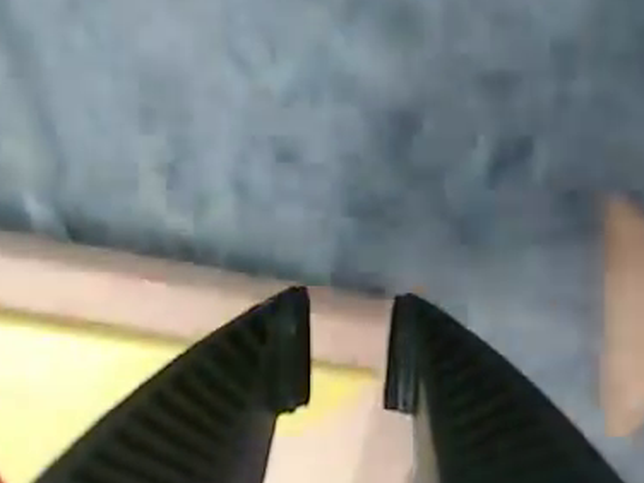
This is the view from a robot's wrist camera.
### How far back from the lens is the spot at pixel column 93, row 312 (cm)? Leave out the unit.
13.8

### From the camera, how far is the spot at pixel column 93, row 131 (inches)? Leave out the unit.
5.2

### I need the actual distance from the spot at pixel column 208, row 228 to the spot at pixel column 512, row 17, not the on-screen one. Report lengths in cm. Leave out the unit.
6.3

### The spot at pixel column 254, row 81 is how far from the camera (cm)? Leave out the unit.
12.7

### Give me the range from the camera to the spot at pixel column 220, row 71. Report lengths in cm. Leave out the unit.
12.7

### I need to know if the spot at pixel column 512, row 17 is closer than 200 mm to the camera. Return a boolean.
true

